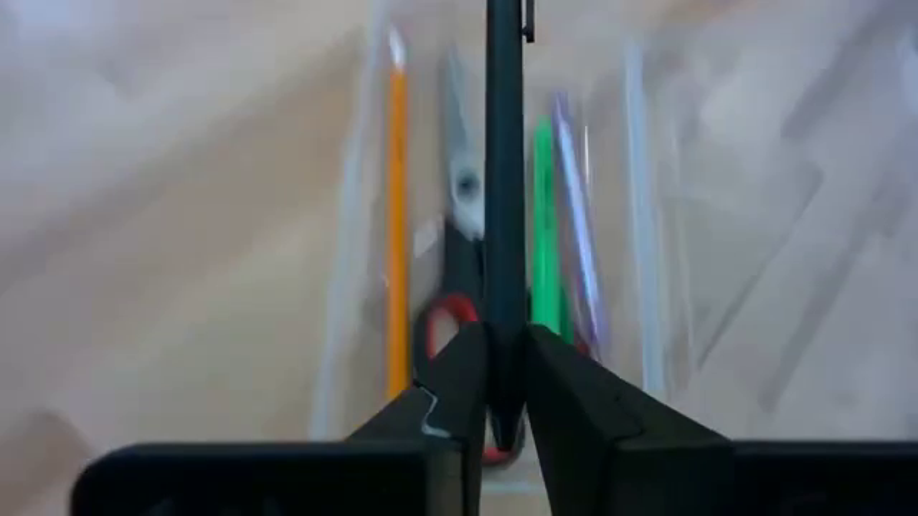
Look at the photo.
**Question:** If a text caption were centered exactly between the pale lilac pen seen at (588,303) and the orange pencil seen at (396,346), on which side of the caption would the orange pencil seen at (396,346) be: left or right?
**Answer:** left

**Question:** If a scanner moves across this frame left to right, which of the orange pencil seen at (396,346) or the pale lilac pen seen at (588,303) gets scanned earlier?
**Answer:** the orange pencil

